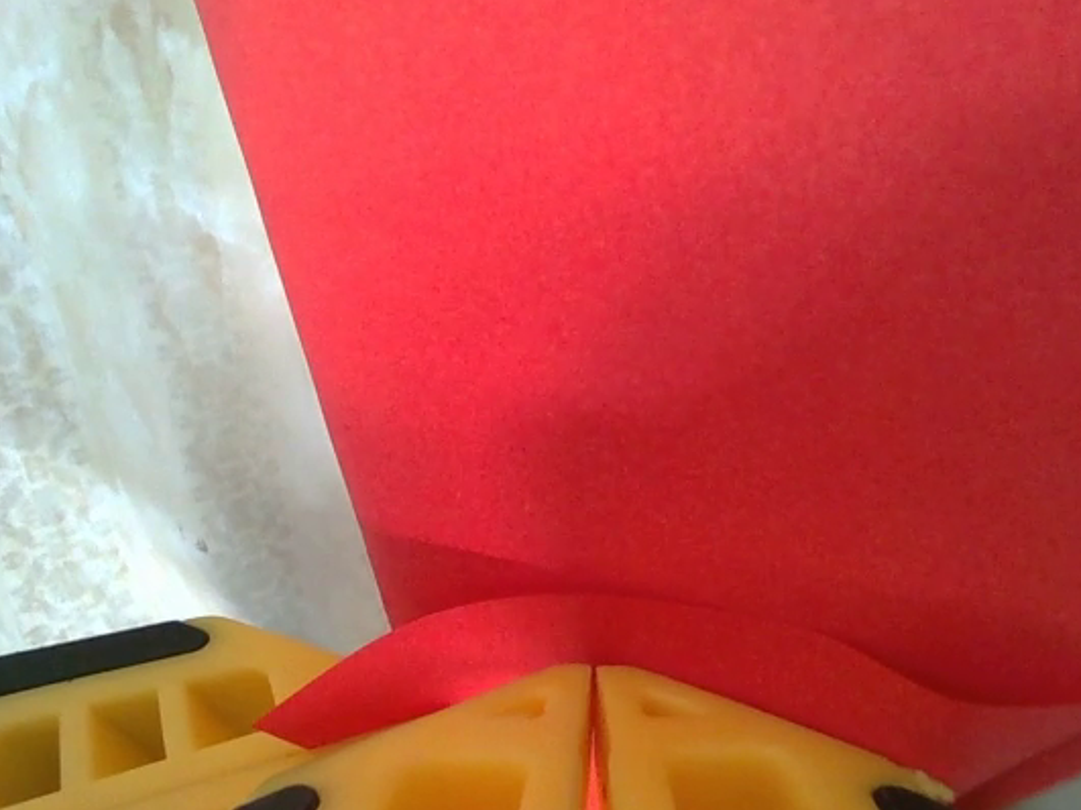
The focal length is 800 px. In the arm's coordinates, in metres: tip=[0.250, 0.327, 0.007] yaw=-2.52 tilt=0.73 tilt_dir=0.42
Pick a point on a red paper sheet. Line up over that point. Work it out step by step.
Red paper sheet: pixel (701, 233)
Spot straight below the gripper: (600, 701)
Error right in the image ≈ 0.014 m
Error up in the image ≈ 0.055 m
Image right, in the arm's axes = (cos(yaw), sin(yaw)) = (cos(-2.52), sin(-2.52)) = (-0.813, -0.582)
Image up, in the arm's axes = (-sin(yaw), cos(yaw)) = (0.582, -0.813)
Move = error right · image right + error up · image up = 0.014 · (-0.813, -0.582) + 0.055 · (0.582, -0.813) = (0.021, -0.053) m
Target = tip + move = (0.250, 0.327) + (0.021, -0.053) = (0.271, 0.274) m
Distance to move = √(0.021² + (-0.053)²) = 0.057 m
Lined up before moving (within 0.02 m)? 0.057 ≥ 0.02, so no
